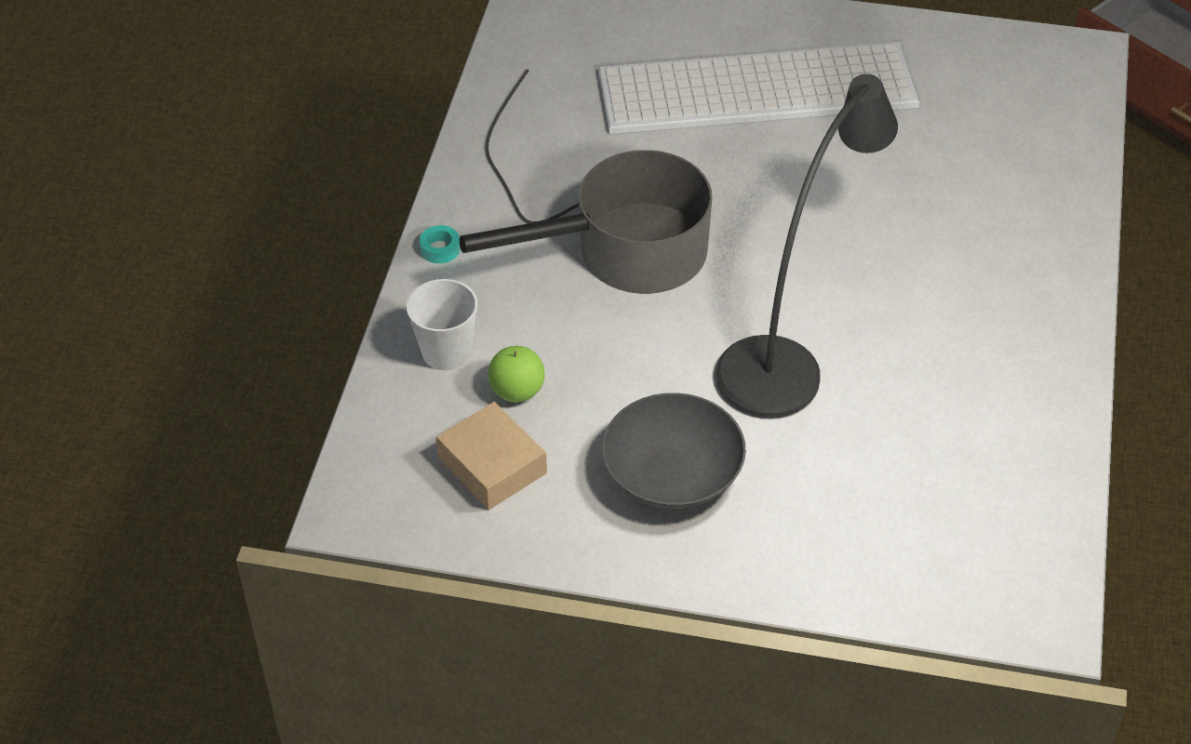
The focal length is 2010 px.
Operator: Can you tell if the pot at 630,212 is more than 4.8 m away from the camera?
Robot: Nope
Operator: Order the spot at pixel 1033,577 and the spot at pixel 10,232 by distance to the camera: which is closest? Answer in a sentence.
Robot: That would be the spot at pixel 1033,577.
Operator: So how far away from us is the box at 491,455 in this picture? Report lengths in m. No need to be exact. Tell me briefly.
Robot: Roughly 2.3 m.
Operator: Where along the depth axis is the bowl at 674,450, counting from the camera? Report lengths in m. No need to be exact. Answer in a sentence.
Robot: The camera is 2.4 m from the bowl at 674,450.
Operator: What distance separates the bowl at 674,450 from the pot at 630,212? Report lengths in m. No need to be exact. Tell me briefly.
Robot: Somewhere around 0.4 m.
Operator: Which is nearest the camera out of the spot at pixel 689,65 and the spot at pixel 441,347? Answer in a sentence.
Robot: The spot at pixel 441,347 is the nearer one.
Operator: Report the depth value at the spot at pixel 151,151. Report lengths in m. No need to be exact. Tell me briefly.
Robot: About 4.1 m from the camera.
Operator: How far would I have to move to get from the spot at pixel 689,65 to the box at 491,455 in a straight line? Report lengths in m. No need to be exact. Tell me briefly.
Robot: Looks like 0.8 m.
